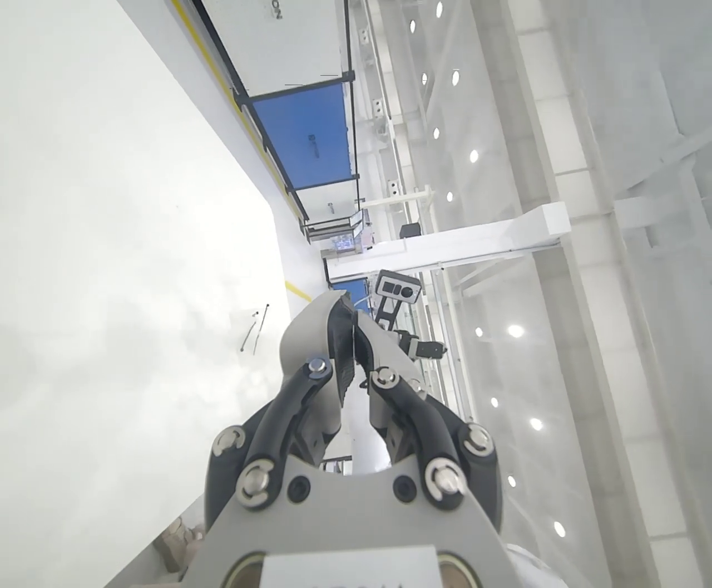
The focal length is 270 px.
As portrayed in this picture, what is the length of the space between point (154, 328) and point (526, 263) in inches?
178.12

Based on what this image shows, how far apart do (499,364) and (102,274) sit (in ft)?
17.001

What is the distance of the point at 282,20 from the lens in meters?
1.578

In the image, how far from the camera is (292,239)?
3.059 m

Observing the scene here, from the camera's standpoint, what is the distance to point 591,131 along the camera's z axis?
2.729 m

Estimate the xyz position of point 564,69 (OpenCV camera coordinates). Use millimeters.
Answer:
(2488, -2834, 2822)

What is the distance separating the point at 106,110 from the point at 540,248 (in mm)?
4340

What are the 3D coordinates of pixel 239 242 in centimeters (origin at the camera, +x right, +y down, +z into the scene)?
(-22.8, -13.9, 50.7)

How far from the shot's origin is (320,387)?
8.8 centimetres

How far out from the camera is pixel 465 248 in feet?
11.410

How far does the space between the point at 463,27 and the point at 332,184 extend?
344.0 cm

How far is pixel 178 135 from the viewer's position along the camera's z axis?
1.196ft

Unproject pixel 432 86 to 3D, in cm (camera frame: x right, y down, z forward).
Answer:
(149.7, -418.6, 462.6)

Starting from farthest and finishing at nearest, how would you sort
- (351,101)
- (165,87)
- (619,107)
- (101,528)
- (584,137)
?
1. (584,137)
2. (619,107)
3. (351,101)
4. (165,87)
5. (101,528)

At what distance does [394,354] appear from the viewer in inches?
4.14

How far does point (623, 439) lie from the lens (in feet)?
8.384

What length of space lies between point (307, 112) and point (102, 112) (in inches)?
99.25

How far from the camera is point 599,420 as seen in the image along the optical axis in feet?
9.749

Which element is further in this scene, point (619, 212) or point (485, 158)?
point (485, 158)

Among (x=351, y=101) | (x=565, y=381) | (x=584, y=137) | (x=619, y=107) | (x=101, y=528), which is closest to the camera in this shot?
(x=101, y=528)

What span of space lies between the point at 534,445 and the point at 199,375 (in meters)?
5.121

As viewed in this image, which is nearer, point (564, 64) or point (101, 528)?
point (101, 528)

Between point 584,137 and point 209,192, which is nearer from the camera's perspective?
point 209,192
